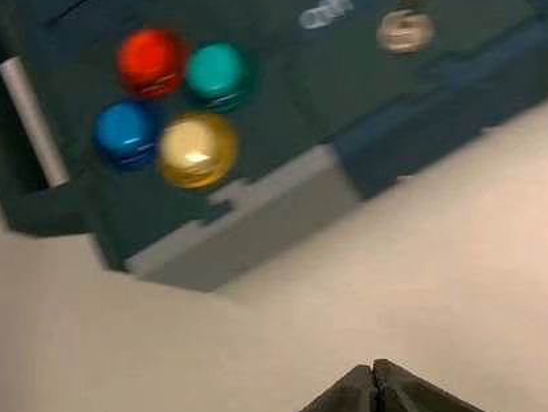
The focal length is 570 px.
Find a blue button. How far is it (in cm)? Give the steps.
Pixel: (127, 118)
Edge pixels: (125, 102), (125, 168)
Size in pixels = 168 - 102 = 66 px
True size ≈ 2.8 cm
Depth = focal length × true size / size in pixels = 570 × 2.8 / 66 = 24.2 cm
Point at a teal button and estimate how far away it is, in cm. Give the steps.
Pixel: (217, 65)
Edge pixels: (187, 72), (246, 72)
Size in pixels = 246 - 187 = 59 px
True size ≈ 2.5 cm
Depth = focal length × true size / size in pixels = 570 × 2.5 / 59 = 24.2 cm
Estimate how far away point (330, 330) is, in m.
0.303
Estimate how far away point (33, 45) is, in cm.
25.9
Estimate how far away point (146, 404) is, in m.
0.321
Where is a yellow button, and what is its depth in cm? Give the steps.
Pixel: (197, 141)
Edge pixels: (160, 150), (236, 150)
Size in pixels = 236 - 160 = 76 px
True size ≈ 3.1 cm
Depth = focal length × true size / size in pixels = 570 × 3.1 / 76 = 23.2 cm
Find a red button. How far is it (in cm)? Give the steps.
Pixel: (151, 54)
Edge pixels: (152, 29), (152, 97)
Size in pixels = 97 - 29 = 68 px
True size ≈ 2.8 cm
Depth = focal length × true size / size in pixels = 570 × 2.8 / 68 = 23.5 cm
